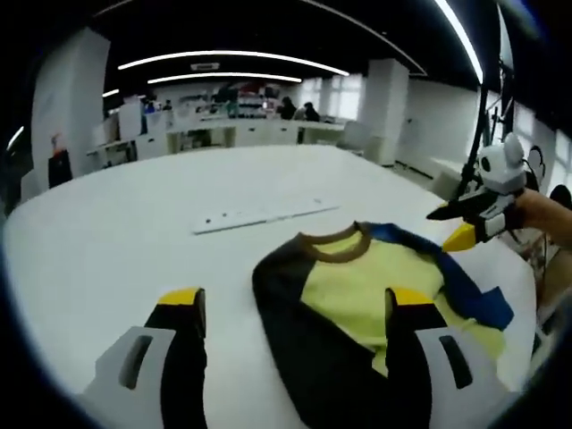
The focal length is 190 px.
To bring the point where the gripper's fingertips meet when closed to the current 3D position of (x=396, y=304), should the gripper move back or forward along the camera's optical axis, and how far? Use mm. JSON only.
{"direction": "back", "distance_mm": 39}

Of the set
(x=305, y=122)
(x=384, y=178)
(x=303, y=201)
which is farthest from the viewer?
(x=305, y=122)

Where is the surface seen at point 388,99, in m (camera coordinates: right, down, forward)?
(2.020, -2.371, 3.187)

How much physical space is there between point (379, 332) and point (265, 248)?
18.5 cm

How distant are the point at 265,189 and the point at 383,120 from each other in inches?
160.51

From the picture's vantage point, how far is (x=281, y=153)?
2.523 feet

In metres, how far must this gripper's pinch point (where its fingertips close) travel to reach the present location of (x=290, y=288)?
0.081

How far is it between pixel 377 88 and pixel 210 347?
15.527ft

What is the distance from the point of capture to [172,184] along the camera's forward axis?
0.424m

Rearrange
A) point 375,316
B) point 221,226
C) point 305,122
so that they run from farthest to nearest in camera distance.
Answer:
point 305,122
point 221,226
point 375,316

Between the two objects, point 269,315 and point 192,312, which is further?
point 269,315

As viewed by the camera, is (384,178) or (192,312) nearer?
(192,312)

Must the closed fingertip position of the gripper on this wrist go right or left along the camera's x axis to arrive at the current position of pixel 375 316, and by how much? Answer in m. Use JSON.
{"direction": "right", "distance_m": 0.088}

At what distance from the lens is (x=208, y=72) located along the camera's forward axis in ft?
13.925

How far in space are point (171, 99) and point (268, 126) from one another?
15.594ft

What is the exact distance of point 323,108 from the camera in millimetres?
5165

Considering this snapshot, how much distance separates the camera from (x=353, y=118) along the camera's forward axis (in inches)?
172.39

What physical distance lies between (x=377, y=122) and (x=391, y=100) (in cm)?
64.4

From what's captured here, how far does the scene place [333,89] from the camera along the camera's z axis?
15.475 ft

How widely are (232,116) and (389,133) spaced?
405.8 centimetres

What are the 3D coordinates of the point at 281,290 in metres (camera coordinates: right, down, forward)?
(-0.013, 0.085, 0.191)

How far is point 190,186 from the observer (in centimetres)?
42.2

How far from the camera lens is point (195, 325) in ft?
0.212

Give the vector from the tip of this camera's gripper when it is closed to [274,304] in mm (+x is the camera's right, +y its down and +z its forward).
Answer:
(-17, 45, 52)

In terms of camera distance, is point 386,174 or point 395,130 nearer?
point 386,174

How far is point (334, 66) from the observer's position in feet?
13.846

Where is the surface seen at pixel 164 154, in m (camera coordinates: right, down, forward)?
(-1.368, -0.598, 1.612)
